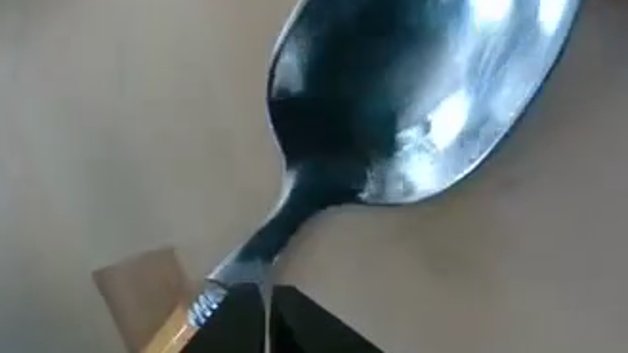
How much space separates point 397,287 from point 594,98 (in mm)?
48

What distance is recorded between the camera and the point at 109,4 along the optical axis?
12.2 cm

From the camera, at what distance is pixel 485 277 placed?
123mm

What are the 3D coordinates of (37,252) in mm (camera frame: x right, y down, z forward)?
(-66, 18, 138)

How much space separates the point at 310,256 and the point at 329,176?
0.022 meters

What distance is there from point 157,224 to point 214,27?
44 mm

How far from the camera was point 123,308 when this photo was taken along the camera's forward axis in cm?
13.8

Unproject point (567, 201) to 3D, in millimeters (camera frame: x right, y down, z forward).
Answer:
(44, 5, 118)

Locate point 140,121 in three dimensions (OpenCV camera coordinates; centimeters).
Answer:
(-3.7, -1.2, 12.7)

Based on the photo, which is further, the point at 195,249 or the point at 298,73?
the point at 195,249

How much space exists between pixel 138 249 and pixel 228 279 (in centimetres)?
2.3

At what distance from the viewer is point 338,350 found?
0.260 feet

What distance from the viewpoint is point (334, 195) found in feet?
0.374

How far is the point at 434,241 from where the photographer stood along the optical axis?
123mm

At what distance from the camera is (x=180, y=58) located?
0.122 m

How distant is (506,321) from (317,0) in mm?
70

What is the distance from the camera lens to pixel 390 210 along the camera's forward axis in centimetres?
12.3

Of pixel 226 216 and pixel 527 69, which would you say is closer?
pixel 527 69

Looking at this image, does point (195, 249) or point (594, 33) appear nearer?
point (594, 33)

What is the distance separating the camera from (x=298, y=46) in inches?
4.27

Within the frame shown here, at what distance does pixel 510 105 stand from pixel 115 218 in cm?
8.2
